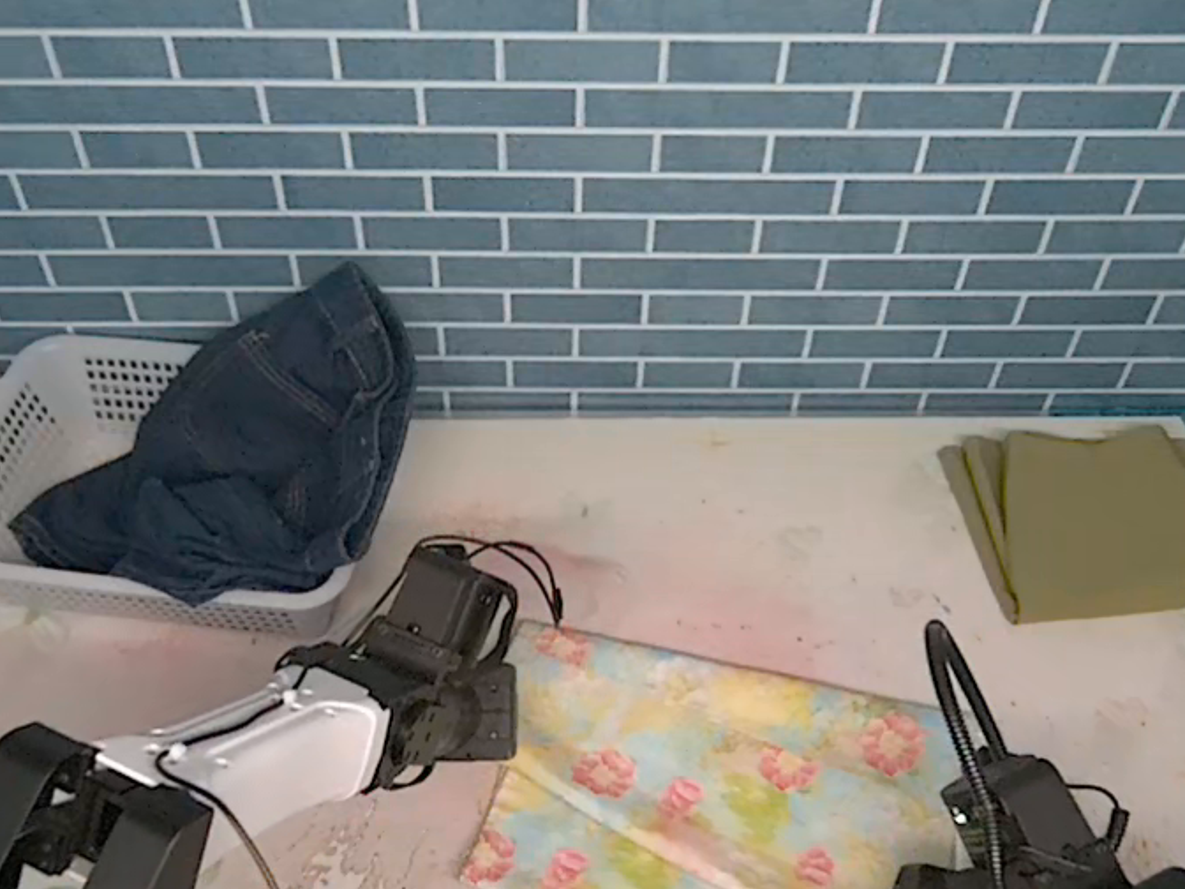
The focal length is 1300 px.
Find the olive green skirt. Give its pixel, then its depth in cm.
(1136, 519), 113.2 cm
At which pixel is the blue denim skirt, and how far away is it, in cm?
(277, 447), 116.5 cm
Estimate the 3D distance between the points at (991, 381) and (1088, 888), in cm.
68.0
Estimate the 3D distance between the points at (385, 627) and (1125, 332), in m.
0.81
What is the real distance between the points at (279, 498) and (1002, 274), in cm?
66.6
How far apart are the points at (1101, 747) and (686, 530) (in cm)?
38.3
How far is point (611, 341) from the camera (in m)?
1.21
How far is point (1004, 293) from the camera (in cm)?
117.6
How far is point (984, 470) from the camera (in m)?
1.18
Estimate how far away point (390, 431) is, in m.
1.05
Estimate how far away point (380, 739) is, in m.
0.68
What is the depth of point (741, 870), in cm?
93.2
